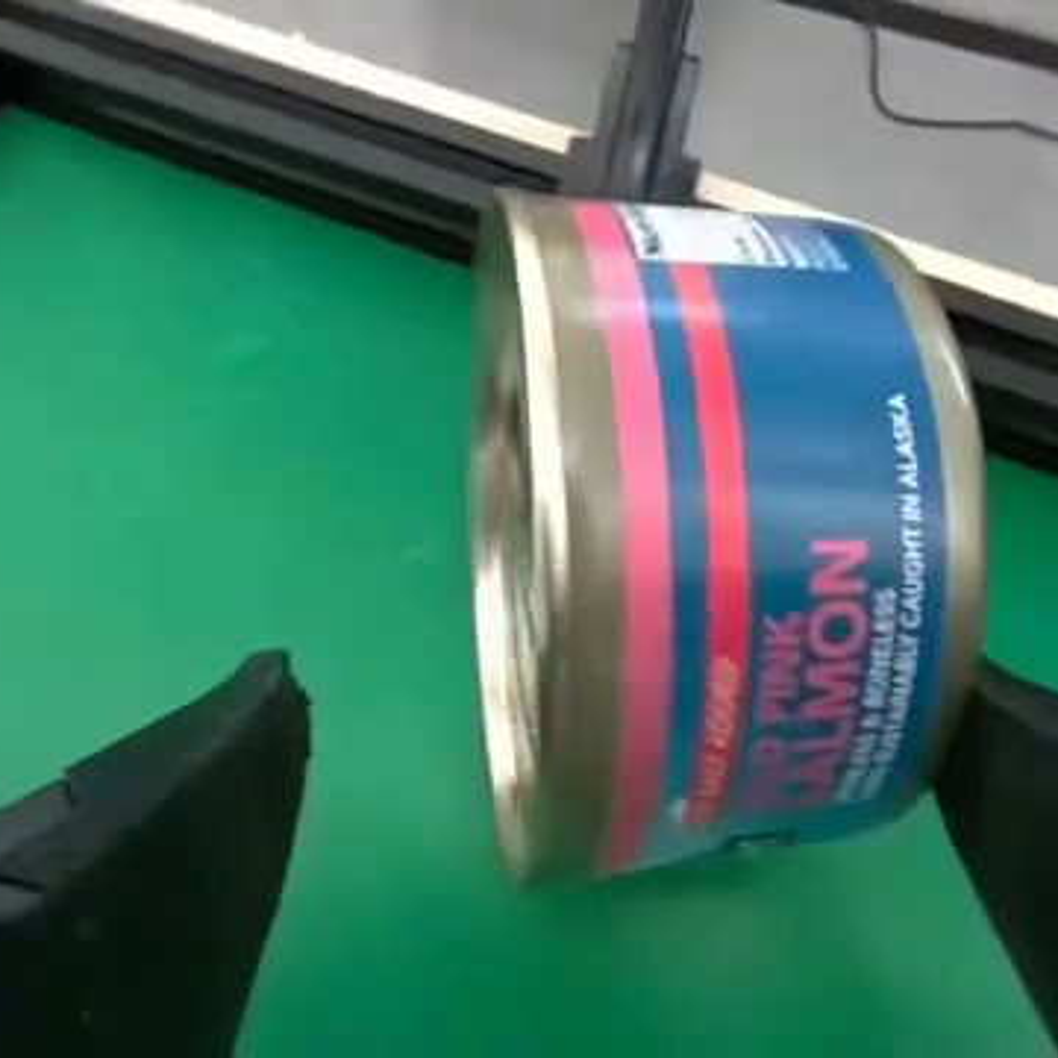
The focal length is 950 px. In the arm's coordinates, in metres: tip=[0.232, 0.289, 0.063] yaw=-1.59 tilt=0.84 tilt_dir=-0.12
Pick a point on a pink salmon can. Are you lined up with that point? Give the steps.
Pink salmon can: pixel (724, 530)
Spot straight below the gripper: (613, 704)
Offset right in the picture ≈ 0.003 m
Offset up in the picture ≈ 0.004 m
Picture right, in the arm's axes = (cos(yaw), sin(yaw)) = (cos(-1.59), sin(-1.59)) = (-0.019, -1.000)
Picture up, in the arm's axes = (-sin(yaw), cos(yaw)) = (1.000, -0.019)
Move = offset right × picture right + offset up × picture up = 0.003 × (-0.019, -1.000) + 0.004 × (1.000, -0.019) = (0.004, -0.003) m
Goal = tip + move = (0.232, 0.289) + (0.004, -0.003) = (0.236, 0.286) m
Length of the move = √(0.004² + (-0.003)²) = 0.005 m
Lined up (within 0.02 m)? 0.005 < 0.02, so yes
